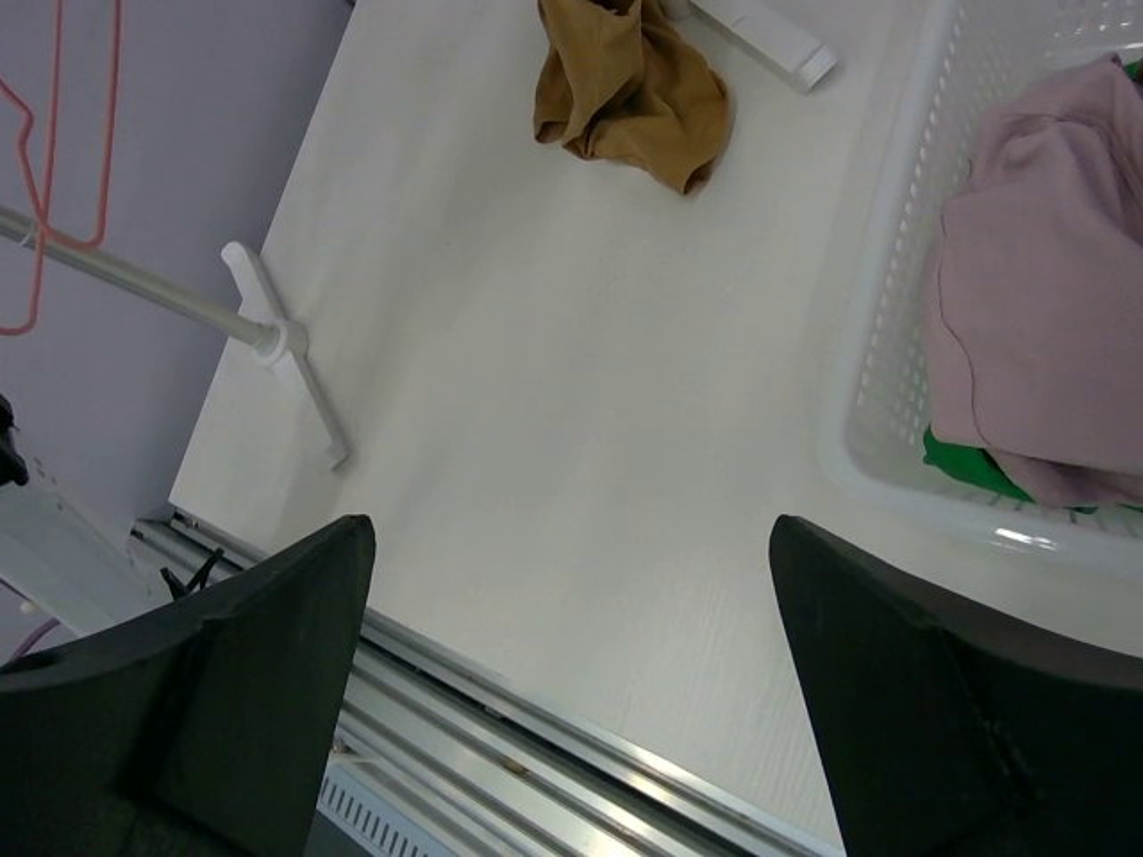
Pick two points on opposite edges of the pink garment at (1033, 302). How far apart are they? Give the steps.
True size ≈ 18.3 cm
Edges: (1033, 86), (1033, 497)
Size in the image = 497 - 86 = 411 px
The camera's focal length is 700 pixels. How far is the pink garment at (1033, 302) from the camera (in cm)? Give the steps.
Distance from the camera = focal length · true size / size in the image = 700 · 18.3 / 411 = 31.2 cm
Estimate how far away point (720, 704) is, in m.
0.432
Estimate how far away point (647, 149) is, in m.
0.531
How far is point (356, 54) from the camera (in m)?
0.848
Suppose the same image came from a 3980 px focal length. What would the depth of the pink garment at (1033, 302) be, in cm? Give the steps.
Distance from the camera = focal length · true size / size in the image = 3980 · 18.3 / 411 = 177.2 cm
